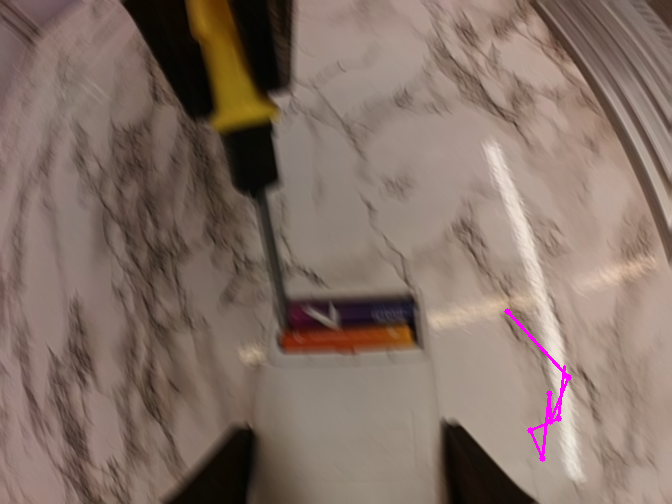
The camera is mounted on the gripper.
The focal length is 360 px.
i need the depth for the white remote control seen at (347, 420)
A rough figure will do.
0.09 m
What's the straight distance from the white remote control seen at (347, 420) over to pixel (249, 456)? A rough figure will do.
0.03 m
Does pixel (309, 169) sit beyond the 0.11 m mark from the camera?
yes
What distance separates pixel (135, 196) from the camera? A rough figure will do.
0.22 m
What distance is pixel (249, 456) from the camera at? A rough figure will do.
0.08 m
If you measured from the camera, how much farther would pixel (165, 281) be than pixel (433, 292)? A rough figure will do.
0.03 m
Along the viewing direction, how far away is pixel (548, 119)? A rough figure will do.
0.17 m
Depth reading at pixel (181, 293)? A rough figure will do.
0.19 m
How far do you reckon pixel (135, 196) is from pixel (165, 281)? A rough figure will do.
0.07 m
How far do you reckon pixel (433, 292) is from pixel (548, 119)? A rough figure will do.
0.13 m
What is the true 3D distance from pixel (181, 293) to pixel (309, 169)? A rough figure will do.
0.10 m
